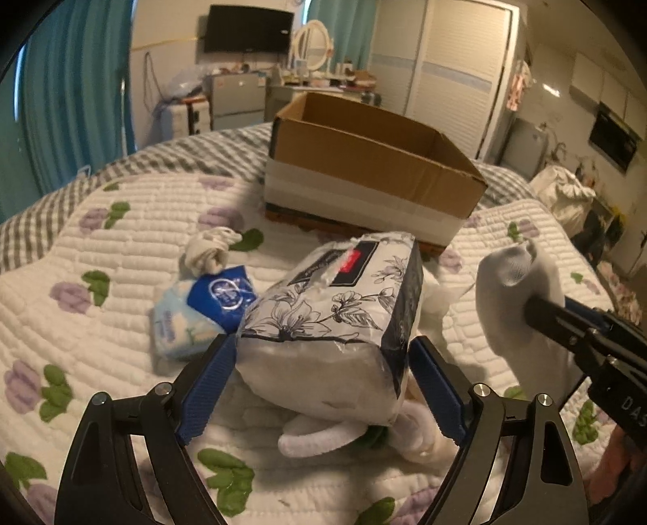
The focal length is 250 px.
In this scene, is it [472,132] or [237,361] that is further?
[472,132]

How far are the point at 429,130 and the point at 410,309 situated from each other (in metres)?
0.337

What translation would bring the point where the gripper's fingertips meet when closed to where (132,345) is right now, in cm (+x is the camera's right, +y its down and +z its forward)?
(-13.6, 1.9, 0.6)

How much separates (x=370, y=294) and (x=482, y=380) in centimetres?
15.5

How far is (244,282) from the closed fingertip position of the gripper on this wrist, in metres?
0.065

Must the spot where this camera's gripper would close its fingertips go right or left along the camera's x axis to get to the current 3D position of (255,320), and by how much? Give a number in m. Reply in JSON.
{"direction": "left", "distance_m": 0.028}

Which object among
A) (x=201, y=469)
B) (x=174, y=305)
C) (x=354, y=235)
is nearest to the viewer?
(x=201, y=469)

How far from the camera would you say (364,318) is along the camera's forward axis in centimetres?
9.1

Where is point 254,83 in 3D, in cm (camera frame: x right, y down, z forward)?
(-44.7, -128.9, 130.7)

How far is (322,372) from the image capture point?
0.087 meters

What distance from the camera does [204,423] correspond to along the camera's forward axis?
0.231 feet

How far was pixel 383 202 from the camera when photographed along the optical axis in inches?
8.71

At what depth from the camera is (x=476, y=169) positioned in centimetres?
22.3

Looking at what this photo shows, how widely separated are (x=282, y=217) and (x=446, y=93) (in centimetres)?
228.7

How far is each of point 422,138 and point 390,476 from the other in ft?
1.353

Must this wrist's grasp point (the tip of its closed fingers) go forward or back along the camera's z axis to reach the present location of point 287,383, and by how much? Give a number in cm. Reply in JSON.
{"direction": "back", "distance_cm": 3.2}

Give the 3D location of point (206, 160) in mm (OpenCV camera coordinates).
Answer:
(-160, -156, 302)

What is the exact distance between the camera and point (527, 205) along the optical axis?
32.0cm

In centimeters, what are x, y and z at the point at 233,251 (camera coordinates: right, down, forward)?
(-7.6, -1.8, 21.0)

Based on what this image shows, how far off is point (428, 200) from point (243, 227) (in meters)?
0.180

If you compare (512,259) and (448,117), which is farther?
(448,117)

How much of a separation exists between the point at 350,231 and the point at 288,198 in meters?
0.071

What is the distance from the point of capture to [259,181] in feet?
0.975

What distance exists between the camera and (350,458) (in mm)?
114

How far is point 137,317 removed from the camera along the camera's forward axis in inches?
5.96

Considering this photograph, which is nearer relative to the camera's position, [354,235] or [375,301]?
[375,301]

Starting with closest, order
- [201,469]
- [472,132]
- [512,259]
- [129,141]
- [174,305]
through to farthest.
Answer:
[201,469], [512,259], [174,305], [129,141], [472,132]
